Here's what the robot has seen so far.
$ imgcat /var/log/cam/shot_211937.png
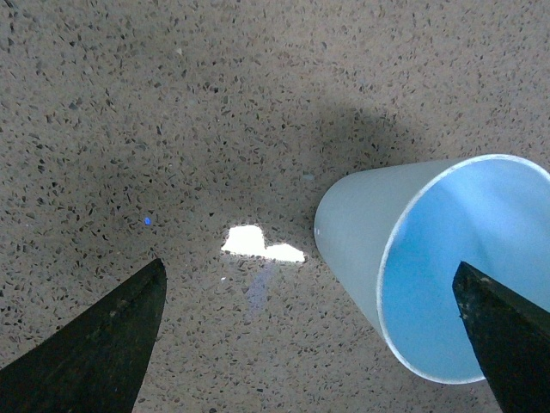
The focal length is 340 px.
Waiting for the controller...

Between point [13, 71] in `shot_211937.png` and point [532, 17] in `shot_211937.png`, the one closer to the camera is point [13, 71] in `shot_211937.png`.
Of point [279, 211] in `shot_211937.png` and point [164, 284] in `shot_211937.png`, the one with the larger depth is point [279, 211] in `shot_211937.png`.
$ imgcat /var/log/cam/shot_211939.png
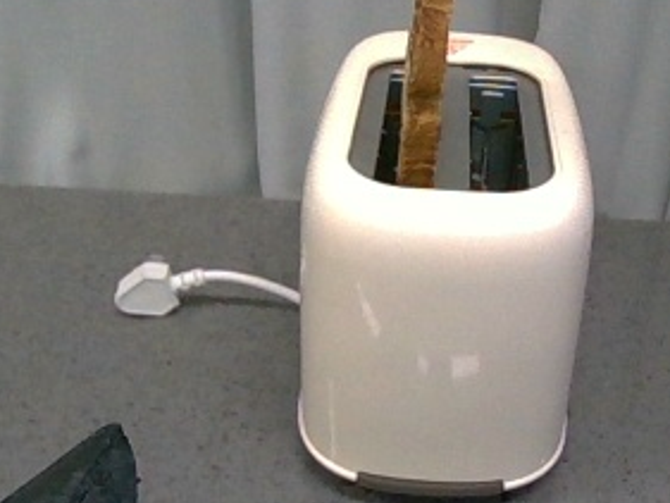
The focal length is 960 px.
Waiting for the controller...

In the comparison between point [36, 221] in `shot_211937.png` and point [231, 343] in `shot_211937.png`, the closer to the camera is point [36, 221] in `shot_211937.png`.
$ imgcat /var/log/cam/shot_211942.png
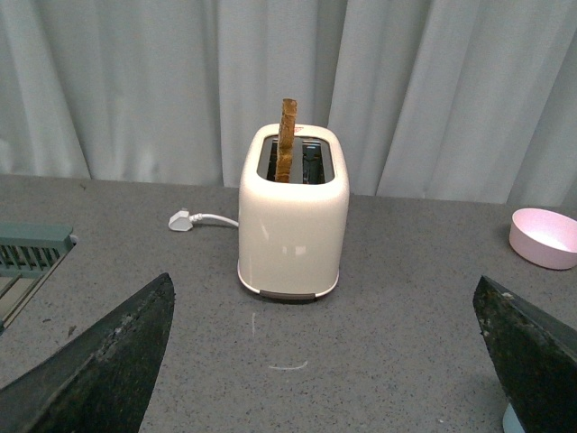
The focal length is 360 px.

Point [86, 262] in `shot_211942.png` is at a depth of 20.2 inches.
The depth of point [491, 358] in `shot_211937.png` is 3.3 inches.
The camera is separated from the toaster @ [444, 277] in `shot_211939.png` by 15.1 inches.
